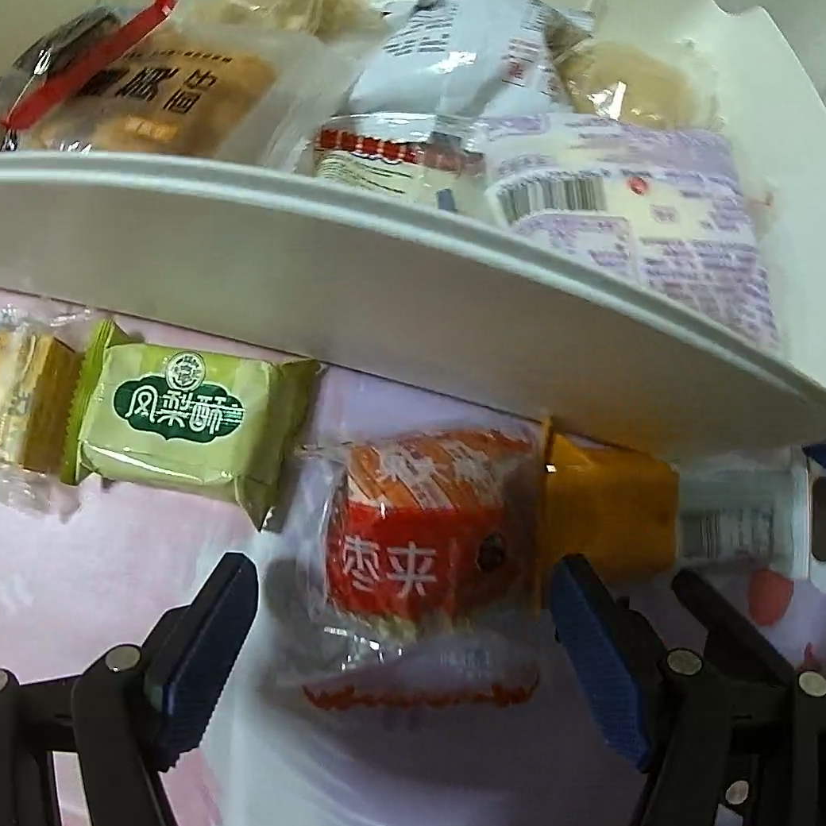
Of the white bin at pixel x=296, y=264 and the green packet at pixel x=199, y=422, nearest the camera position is the white bin.
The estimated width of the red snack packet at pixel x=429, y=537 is 5.1 centimetres.
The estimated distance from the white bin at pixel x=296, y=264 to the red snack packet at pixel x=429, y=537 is 6.2 centimetres.
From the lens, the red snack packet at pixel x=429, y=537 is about 10.4 centimetres away.
